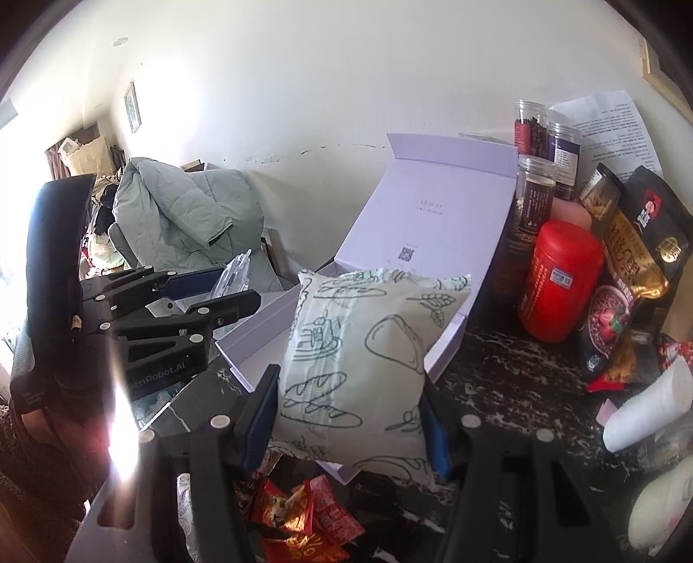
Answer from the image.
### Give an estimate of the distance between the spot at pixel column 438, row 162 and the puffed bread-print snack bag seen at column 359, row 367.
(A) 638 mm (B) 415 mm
B

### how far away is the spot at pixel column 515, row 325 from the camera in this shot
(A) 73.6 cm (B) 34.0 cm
B

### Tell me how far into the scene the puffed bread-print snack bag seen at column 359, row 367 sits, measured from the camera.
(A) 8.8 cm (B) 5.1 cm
A

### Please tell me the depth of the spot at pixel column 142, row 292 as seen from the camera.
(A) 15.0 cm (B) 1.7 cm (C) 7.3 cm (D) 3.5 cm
A

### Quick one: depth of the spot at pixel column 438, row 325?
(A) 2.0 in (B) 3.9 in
B

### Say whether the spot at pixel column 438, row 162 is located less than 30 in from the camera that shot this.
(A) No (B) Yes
B

